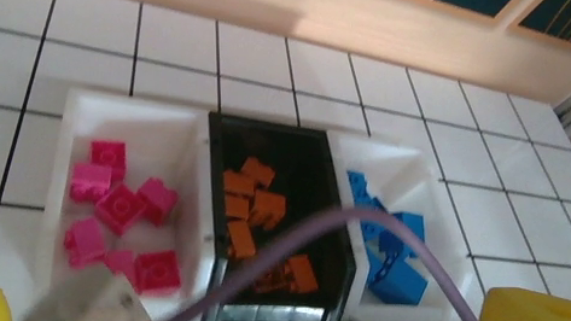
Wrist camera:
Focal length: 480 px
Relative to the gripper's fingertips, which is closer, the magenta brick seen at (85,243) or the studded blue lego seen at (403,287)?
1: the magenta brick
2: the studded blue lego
1: the magenta brick
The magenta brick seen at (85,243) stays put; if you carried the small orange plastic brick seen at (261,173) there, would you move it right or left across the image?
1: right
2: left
2: left
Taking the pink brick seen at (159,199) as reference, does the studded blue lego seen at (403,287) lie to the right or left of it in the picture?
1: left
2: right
2: right
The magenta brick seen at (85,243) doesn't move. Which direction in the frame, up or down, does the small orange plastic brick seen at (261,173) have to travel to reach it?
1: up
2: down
2: down
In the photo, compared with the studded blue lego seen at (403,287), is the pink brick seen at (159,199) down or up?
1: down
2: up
2: up
